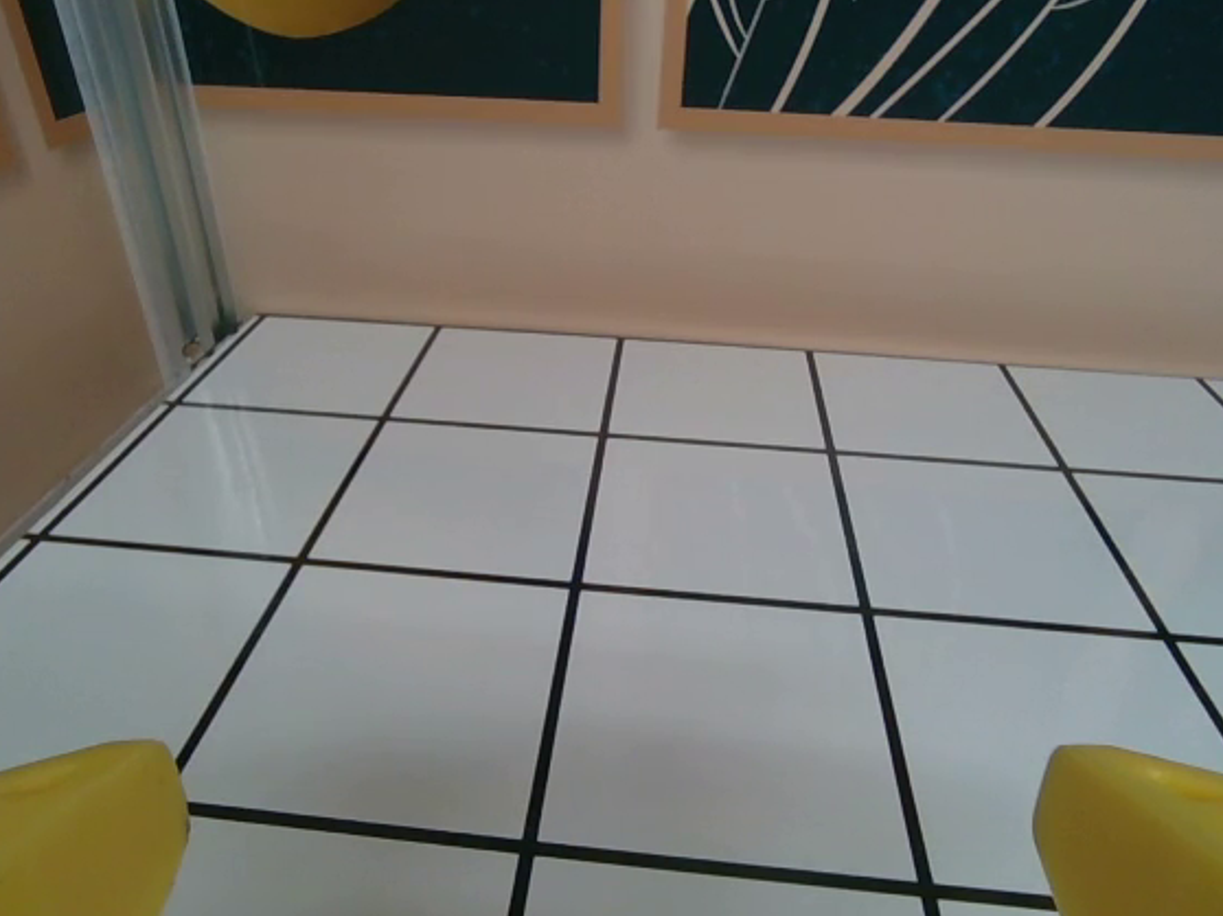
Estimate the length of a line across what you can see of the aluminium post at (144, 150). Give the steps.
Actual size ≈ 5.3 cm
Edges: (102, 163), (201, 134)
Apparent size = √((201 - 102)² + (163 - 134)²) = 103 px
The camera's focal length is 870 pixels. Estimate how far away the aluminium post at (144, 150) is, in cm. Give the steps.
Depth = focal length · actual size / apparent size = 870 · 5.3 / 103 = 44.8 cm
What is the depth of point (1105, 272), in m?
0.454
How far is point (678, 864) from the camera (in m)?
0.217
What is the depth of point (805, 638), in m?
0.284
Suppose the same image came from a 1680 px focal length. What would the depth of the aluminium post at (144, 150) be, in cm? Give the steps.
Depth = focal length · actual size / apparent size = 1680 · 5.3 / 103 = 86.4 cm
